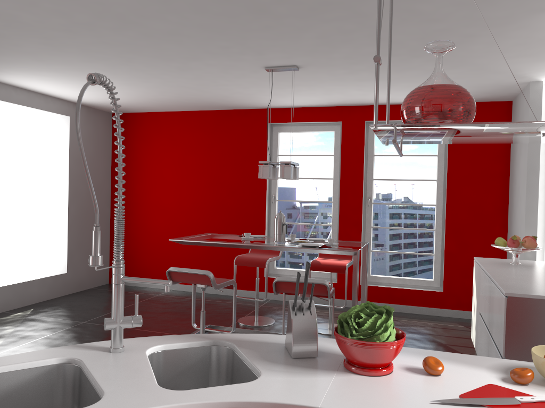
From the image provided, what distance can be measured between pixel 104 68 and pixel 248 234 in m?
2.11

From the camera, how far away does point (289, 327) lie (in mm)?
1637

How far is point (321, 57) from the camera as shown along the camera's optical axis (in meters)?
3.97

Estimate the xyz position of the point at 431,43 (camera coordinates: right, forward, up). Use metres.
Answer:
(0.47, 1.38, 0.47)

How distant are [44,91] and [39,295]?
252 cm

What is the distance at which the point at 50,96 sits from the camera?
19.6 feet

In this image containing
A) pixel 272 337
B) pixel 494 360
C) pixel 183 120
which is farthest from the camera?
pixel 183 120

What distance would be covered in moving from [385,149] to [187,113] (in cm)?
282

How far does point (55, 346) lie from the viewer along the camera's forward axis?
4.27 metres

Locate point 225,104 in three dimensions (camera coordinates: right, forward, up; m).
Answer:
(-0.62, 6.24, 1.31)

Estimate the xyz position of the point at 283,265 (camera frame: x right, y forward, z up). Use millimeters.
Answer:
(157, 6493, -853)

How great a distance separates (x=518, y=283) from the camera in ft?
10.4

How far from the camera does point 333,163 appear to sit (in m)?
6.25

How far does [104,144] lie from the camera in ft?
23.0

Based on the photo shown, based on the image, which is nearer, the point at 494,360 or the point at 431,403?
the point at 431,403

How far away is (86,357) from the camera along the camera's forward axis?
1546 mm

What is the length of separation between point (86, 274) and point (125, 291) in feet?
2.08

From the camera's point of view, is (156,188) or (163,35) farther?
(156,188)

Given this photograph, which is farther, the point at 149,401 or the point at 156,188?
the point at 156,188

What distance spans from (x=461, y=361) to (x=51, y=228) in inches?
238

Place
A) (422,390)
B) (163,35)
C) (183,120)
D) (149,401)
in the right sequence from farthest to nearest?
(183,120), (163,35), (422,390), (149,401)

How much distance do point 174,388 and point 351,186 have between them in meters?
4.66

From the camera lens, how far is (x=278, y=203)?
651 centimetres
